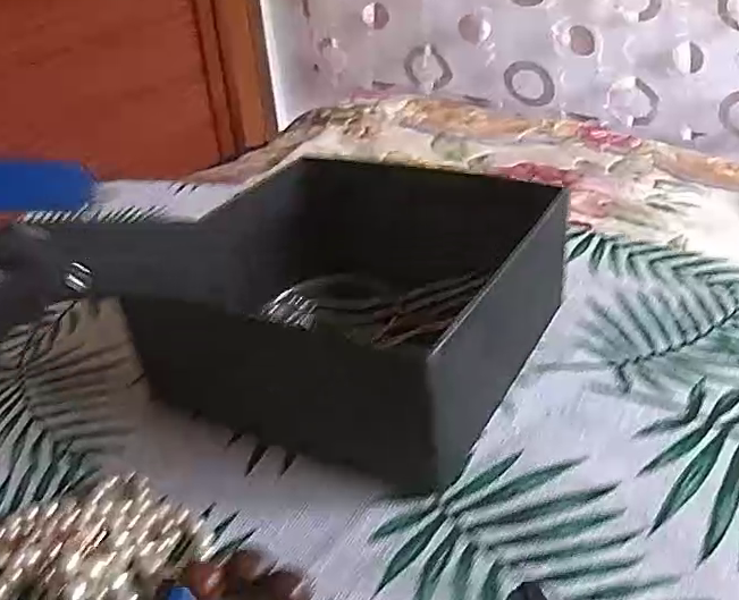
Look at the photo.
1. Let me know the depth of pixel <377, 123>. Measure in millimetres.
Approx. 1392 millimetres.
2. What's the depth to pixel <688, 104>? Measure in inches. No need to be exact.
Approx. 73 inches.
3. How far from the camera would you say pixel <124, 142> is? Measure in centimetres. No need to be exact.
Approx. 121 centimetres.
